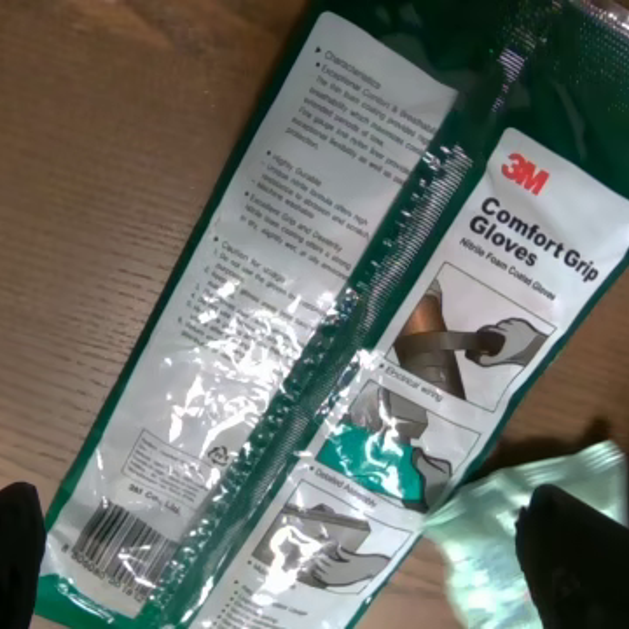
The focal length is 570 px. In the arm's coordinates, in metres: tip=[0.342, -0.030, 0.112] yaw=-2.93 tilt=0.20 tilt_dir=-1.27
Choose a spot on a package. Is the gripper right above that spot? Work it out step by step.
Package: at (484, 138)
Spot straight below the gripper: (280, 332)
Gap right in the picture ≈ 0.064 m
Gap up in the picture ≈ 0.067 m
Picture right, in the arm's axes = (cos(yaw), sin(yaw)) = (cos(-2.93), sin(-2.93)) = (-0.978, -0.210)
Picture up, in the arm's axes = (-sin(yaw), cos(yaw)) = (0.210, -0.978)
Move = gap right · picture right + gap up · picture up = 0.064 · (-0.978, -0.210) + 0.067 · (0.210, -0.978) = (-0.049, -0.079) m
New position = tip + move = (0.342, -0.030) + (-0.049, -0.079) = (0.293, -0.109) m
Distance to move = √((-0.049)² + (-0.079)²) = 0.093 m
Lined up (within 0.02 m)? 0.093 ≥ 0.02, so no
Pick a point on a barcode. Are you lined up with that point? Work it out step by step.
Barcode: at (123, 551)
Spot straight below the gripper: (280, 332)
Gap right in the picture ≈ -0.066 m
Gap up in the picture ≈ -0.101 m
Picture right, in the arm's axes = (cos(yaw), sin(yaw)) = (cos(-2.93), sin(-2.93)) = (-0.978, -0.210)
Picture up, in the arm's axes = (-sin(yaw), cos(yaw)) = (0.210, -0.978)
Move = gap right · picture right + gap up · picture up = -0.066 · (-0.978, -0.210) + (-0.101) · (0.210, -0.978) = (0.043, 0.113) m
New position = tip + move = (0.342, -0.030) + (0.043, 0.113) = (0.385, 0.083) m
Distance to move = √(0.043² + 0.113²) = 0.121 m
Lined up (within 0.02 m)? 0.121 ≥ 0.02, so no
